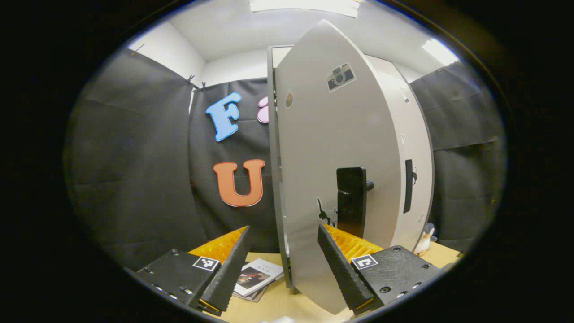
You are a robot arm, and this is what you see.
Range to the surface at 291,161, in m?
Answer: 0.285 meters.
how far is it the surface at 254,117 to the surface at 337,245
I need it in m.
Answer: 0.865 meters.
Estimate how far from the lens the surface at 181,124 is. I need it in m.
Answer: 0.662 meters.
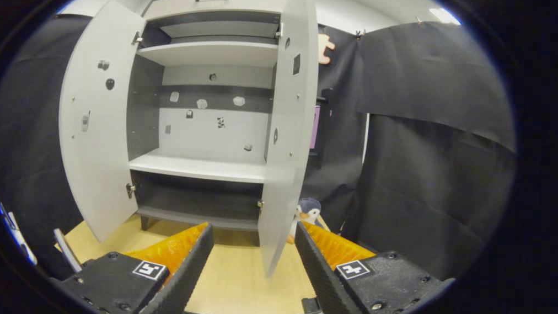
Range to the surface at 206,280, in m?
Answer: 0.395 meters.
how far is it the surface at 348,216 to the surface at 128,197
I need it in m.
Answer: 1.326 meters.
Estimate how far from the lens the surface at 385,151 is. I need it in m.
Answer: 0.869 meters.
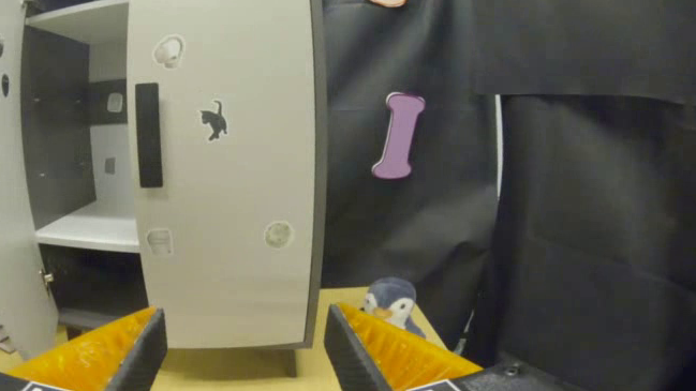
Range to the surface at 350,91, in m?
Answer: 0.986 meters.
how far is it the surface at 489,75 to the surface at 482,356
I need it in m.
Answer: 1.057 meters.
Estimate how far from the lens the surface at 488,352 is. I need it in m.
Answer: 1.043 meters.
